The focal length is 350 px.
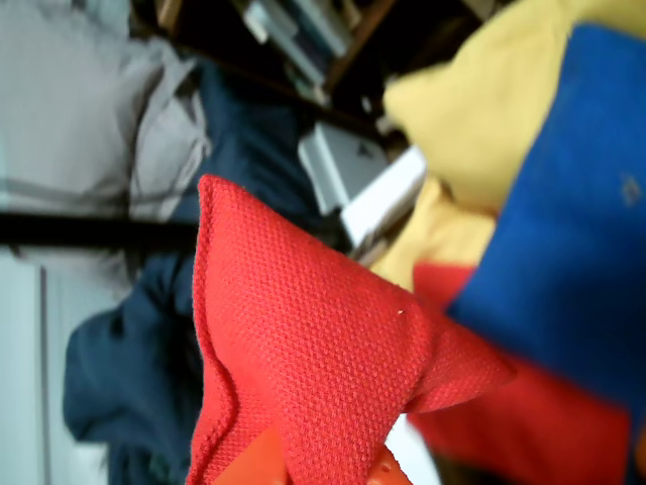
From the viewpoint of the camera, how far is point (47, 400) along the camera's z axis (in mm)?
913

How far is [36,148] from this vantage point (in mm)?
689

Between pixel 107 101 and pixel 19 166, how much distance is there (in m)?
0.212

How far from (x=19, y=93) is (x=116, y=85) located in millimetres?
178

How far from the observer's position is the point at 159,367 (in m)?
0.507

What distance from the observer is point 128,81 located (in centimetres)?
72.0

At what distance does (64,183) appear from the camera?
2.379 ft

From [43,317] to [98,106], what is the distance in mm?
638

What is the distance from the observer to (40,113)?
684 millimetres

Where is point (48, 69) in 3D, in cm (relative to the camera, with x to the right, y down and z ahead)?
(-53.8, -35.2, 68.4)

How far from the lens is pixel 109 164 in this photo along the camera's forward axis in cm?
74.5

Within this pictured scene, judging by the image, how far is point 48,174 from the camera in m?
0.708

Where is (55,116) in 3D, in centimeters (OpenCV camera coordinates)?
(-52.8, -25.9, 69.2)

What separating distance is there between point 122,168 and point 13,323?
0.587m

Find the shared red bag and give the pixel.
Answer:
(302,354)
